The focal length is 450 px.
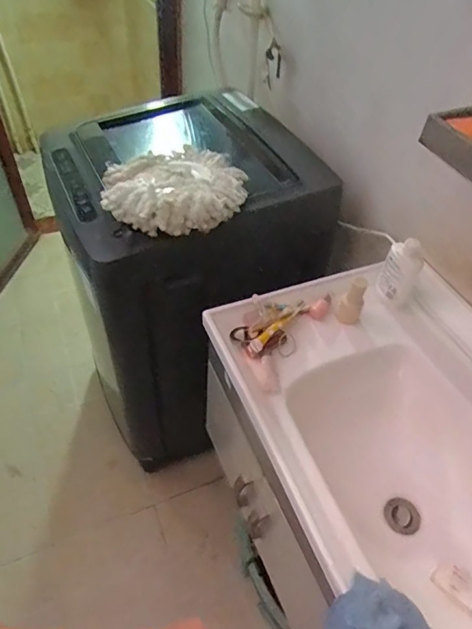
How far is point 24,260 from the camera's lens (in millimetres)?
1943

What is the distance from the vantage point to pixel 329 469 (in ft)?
2.560

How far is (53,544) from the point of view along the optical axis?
50.84 inches

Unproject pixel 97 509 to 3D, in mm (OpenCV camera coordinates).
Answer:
(-414, 583, 1348)

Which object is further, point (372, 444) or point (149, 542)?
point (149, 542)

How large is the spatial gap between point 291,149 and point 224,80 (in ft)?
1.078

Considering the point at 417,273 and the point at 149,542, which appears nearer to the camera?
the point at 417,273

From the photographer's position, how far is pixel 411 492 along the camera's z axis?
743mm

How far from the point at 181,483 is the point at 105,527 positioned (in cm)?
24.6

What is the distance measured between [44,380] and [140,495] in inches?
21.17

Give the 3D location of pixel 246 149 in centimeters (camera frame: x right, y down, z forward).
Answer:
(3.1, -51.4, 139.8)

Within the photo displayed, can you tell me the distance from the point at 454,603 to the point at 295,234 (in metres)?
0.714

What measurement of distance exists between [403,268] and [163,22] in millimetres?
2086

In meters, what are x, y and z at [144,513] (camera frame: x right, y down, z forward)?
(-0.273, 0.592, 1.337)

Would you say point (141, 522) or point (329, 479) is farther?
point (141, 522)

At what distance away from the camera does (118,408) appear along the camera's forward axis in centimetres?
147.2

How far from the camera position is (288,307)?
786 millimetres

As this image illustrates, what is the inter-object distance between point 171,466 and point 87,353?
1.690 ft

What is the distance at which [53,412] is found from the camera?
5.035 ft

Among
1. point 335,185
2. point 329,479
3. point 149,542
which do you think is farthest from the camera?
point 149,542

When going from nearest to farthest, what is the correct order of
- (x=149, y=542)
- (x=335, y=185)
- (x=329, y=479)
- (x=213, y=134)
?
(x=329, y=479) < (x=335, y=185) < (x=149, y=542) < (x=213, y=134)

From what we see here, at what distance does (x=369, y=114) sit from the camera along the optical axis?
4.199 ft

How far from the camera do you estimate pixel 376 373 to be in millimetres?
782
